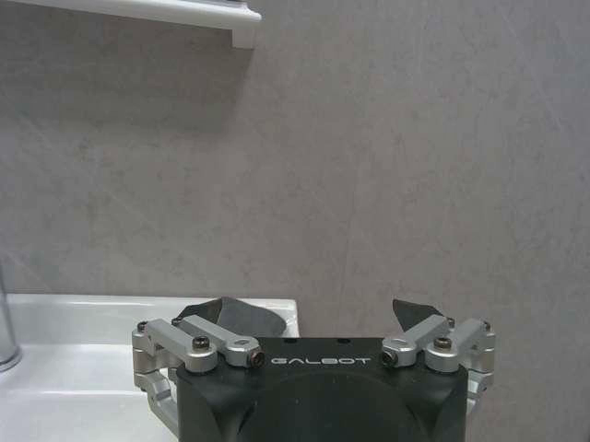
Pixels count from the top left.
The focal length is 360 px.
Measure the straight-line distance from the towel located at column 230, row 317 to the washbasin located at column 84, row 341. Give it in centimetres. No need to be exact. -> ~21 centimeters
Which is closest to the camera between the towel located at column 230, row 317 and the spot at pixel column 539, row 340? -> The towel located at column 230, row 317
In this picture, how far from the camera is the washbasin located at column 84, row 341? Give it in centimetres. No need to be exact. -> ~49 centimeters
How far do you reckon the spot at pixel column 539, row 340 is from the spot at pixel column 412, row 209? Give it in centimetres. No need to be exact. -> ~35 centimeters
